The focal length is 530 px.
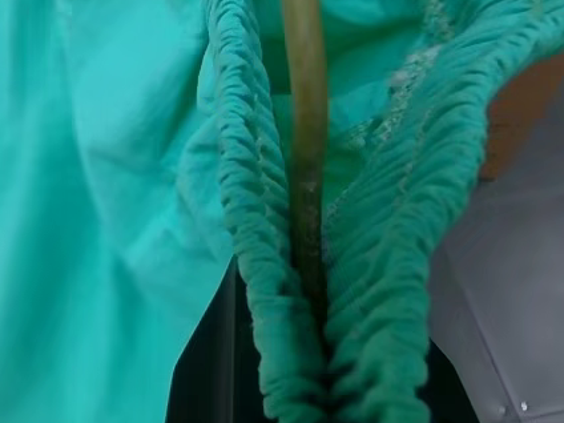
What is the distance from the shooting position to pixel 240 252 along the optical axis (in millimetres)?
65

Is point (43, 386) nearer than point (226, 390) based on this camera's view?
No

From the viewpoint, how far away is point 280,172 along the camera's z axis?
7.3 centimetres

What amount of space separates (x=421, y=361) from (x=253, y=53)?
0.05 m

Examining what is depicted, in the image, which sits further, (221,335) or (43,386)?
(43,386)

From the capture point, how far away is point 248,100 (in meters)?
0.07

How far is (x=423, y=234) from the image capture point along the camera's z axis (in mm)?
62

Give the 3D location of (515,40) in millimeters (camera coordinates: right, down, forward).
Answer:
(32, -24, 74)

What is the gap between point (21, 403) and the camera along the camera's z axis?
0.624 feet

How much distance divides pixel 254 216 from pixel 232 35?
0.03 m

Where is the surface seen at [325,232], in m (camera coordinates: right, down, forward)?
(0.006, 0.003, 0.073)

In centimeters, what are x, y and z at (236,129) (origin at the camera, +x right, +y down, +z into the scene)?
(-0.6, -1.1, 7.0)

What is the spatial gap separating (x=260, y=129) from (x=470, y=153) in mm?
27

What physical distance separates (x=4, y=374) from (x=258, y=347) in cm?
17.3

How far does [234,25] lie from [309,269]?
1.54 inches

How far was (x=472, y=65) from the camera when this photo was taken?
72mm

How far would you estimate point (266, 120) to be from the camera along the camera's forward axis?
7.3cm

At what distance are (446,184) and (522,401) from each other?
0.98 metres

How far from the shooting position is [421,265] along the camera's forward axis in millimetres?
62

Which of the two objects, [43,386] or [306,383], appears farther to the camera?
[43,386]

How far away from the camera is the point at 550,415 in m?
0.92
